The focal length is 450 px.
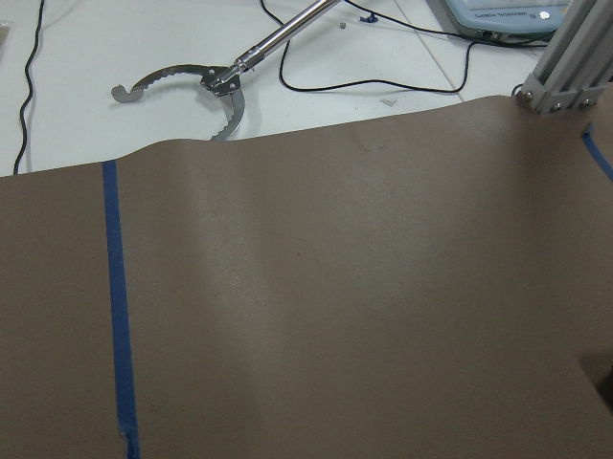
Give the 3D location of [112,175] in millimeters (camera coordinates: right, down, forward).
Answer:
(-147, -43, 338)

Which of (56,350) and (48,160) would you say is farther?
(48,160)

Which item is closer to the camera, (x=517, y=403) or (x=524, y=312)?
(x=517, y=403)

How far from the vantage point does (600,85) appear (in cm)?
39.3

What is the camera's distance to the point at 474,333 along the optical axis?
290 millimetres

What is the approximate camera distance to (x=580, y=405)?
0.27 meters

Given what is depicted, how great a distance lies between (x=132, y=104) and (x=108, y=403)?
381mm

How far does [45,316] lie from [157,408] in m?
0.09

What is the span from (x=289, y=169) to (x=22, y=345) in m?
0.21

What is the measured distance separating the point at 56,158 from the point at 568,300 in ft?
1.62

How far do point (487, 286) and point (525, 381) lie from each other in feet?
0.21

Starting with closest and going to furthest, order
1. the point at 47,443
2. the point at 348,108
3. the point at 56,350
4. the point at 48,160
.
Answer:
the point at 47,443, the point at 56,350, the point at 48,160, the point at 348,108

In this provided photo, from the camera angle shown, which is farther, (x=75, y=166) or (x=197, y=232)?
(x=75, y=166)

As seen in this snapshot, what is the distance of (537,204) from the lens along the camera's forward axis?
1.154 feet

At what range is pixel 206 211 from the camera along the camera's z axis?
326 mm

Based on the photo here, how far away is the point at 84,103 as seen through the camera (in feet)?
1.71

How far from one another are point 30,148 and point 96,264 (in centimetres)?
26.6

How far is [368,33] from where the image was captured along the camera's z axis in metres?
0.64

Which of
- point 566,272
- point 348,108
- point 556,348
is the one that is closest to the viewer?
point 556,348

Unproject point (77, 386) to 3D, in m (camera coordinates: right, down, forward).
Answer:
(-0.132, 0.089, 0.256)

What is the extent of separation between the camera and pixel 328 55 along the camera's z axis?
60.3 centimetres

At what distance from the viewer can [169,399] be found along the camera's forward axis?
0.837 ft

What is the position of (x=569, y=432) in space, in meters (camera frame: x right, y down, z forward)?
(0.154, 0.118, 0.259)
